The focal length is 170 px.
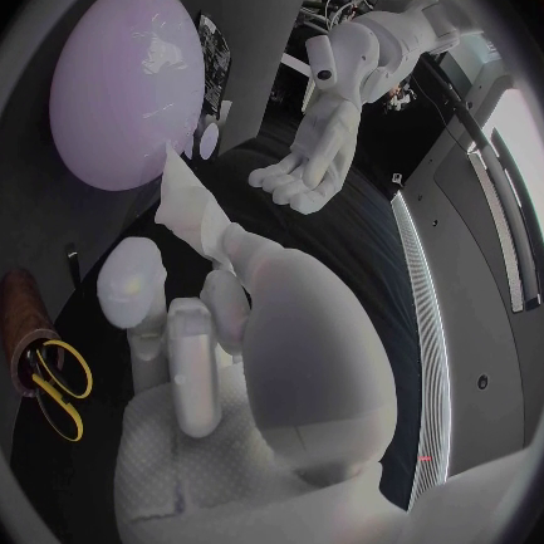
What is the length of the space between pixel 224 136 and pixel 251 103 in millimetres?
157

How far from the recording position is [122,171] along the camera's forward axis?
10.0 cm

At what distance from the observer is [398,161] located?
188.7 centimetres

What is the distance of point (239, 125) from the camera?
0.481 m

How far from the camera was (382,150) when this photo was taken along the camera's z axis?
6.278 ft

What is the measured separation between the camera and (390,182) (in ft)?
6.814

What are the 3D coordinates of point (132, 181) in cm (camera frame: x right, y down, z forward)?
(-13.0, -7.1, 11.7)

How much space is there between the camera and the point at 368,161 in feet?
6.763

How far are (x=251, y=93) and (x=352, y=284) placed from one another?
36.79 inches

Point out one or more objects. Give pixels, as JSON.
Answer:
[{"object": "scissors", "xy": [55, 386]}, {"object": "brown holder", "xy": [21, 313]}]

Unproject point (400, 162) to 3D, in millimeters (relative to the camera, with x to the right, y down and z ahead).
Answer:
(1881, -1291, 1889)

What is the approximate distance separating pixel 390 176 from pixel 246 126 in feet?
8.192

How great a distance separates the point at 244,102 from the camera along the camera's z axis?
0.427 m

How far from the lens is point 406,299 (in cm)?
124.4

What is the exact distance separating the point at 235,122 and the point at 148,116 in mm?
471
